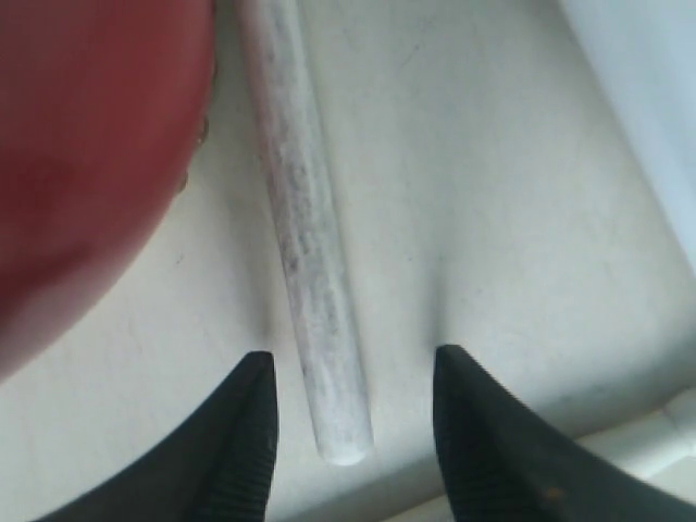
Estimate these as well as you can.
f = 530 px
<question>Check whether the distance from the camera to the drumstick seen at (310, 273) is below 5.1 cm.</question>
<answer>no</answer>
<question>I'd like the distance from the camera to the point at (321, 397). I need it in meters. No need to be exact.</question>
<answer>about 0.13 m</answer>
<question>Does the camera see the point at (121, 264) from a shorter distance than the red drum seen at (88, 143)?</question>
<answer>no</answer>
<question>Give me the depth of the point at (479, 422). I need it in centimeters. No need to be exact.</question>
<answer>about 9 cm</answer>
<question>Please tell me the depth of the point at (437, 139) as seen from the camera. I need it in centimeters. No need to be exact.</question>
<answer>about 12 cm</answer>
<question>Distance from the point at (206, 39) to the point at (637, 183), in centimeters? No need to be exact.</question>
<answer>about 10 cm</answer>
